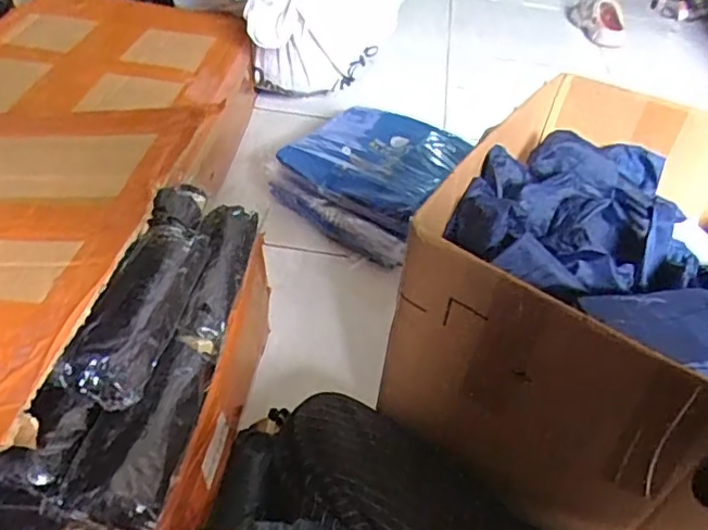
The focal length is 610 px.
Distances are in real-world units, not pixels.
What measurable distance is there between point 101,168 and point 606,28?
61.45 inches

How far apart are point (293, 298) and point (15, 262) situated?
1.490 ft

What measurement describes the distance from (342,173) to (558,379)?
0.545 m

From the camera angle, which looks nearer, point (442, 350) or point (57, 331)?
point (57, 331)

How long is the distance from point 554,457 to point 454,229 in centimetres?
21.2

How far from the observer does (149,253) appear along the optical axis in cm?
54.2

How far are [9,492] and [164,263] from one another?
0.211 metres

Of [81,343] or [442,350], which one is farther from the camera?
[442,350]

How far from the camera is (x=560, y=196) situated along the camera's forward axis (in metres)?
0.618

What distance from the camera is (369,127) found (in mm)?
1037

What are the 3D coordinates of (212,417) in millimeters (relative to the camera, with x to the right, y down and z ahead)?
(-124, 133, 532)

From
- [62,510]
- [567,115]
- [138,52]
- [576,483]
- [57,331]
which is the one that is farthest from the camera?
[138,52]

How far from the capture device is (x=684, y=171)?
68.1cm

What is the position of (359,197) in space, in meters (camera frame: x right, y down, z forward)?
(0.009, -0.102, 0.917)

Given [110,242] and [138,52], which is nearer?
[110,242]

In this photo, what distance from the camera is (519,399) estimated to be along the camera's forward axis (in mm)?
506

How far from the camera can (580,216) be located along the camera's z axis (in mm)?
607

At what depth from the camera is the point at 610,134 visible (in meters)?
0.714

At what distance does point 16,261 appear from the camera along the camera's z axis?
43.5 centimetres

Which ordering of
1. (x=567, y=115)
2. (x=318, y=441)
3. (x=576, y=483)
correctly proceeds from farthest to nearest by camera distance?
(x=567, y=115) > (x=318, y=441) > (x=576, y=483)

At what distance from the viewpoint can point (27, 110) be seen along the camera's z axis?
2.916ft

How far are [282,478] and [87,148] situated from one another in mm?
344

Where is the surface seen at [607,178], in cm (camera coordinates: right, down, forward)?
(27.6, -9.4, 66.5)
